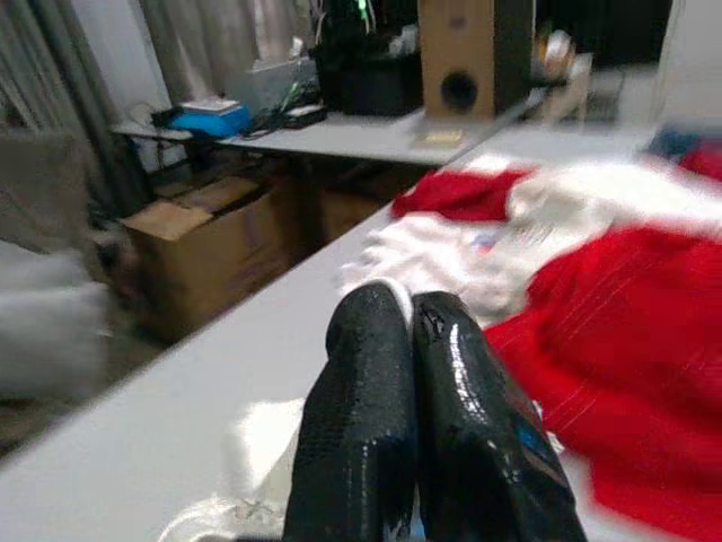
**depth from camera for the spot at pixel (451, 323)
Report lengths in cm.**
roughly 7.5 cm

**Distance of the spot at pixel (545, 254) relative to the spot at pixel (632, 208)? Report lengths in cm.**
roughly 12.6 cm

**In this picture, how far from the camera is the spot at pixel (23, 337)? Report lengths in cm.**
roughly 90.4 cm

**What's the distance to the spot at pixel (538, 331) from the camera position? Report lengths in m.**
roughly 0.435 m

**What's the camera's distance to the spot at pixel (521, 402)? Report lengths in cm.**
roughly 6.3 cm

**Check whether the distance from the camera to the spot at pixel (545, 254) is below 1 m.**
yes

